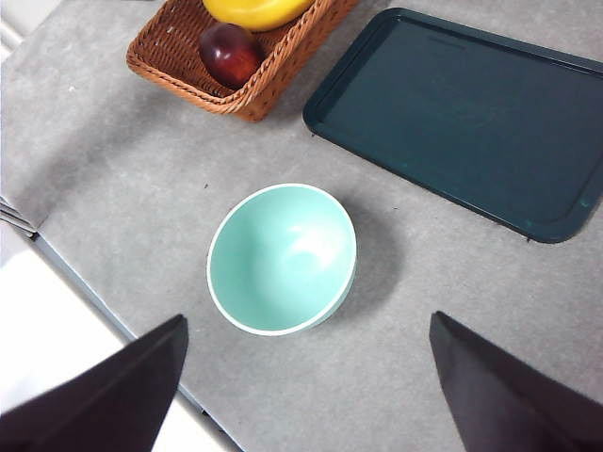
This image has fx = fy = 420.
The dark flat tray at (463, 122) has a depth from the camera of 0.38 m.
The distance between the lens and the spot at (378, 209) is 0.37 m.
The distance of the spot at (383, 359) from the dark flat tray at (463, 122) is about 0.21 m.
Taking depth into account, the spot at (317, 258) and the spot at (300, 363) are 0.09 m apart.
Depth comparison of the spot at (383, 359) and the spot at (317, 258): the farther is the spot at (317, 258).
